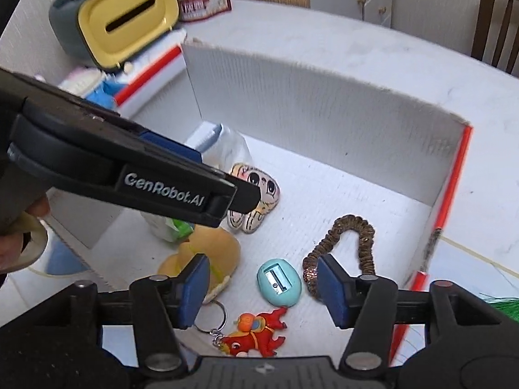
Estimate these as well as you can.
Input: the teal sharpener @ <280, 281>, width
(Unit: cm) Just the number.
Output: 3.2
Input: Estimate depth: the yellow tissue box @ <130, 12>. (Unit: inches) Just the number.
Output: 17.9
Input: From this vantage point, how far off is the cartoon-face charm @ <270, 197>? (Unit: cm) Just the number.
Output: 29.4
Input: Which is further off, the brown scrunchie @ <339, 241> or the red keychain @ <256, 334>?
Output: brown scrunchie
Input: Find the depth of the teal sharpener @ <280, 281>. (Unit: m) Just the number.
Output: 0.249
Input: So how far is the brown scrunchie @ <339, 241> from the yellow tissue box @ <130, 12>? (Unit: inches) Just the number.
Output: 17.6
